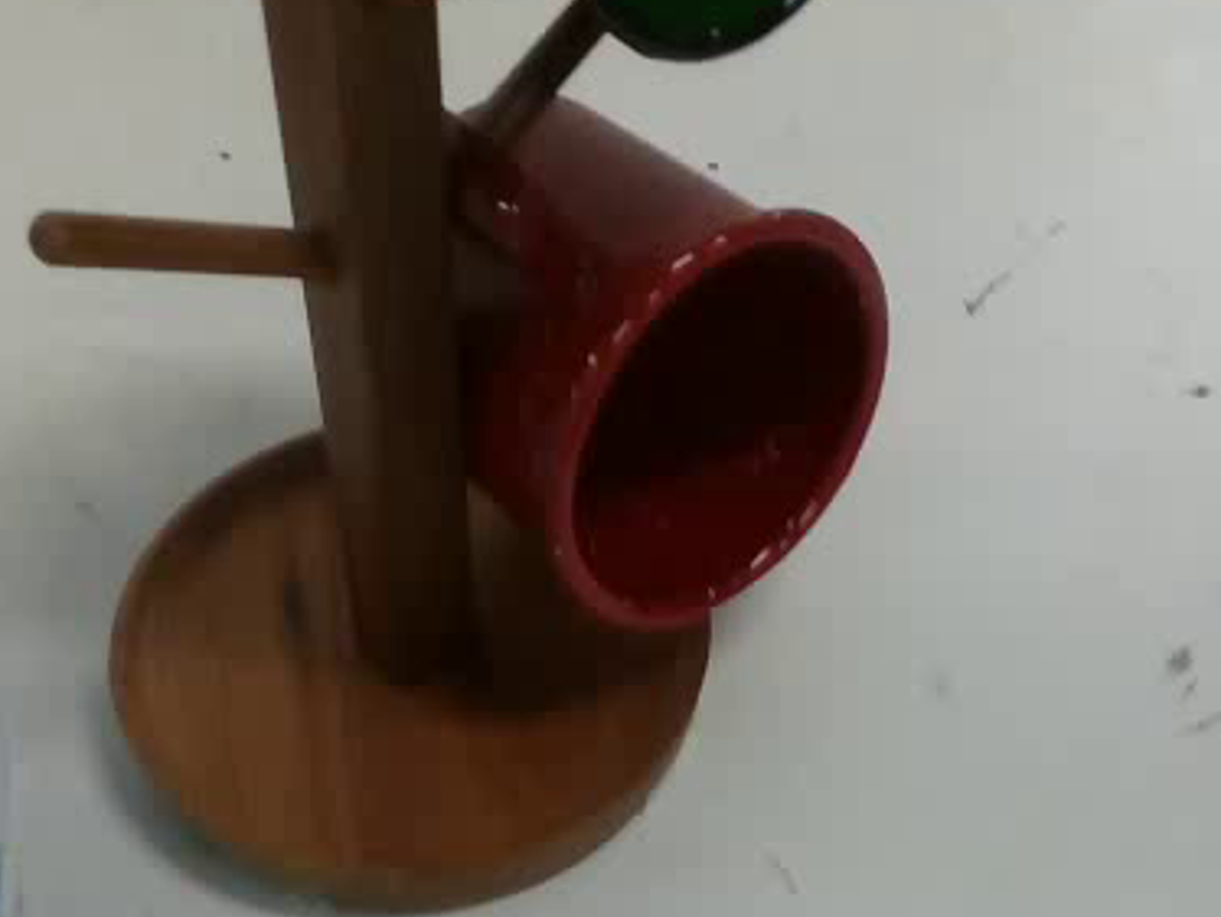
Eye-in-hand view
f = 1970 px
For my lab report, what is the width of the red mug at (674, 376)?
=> 9.7 centimetres
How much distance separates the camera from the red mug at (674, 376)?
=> 49.3 centimetres
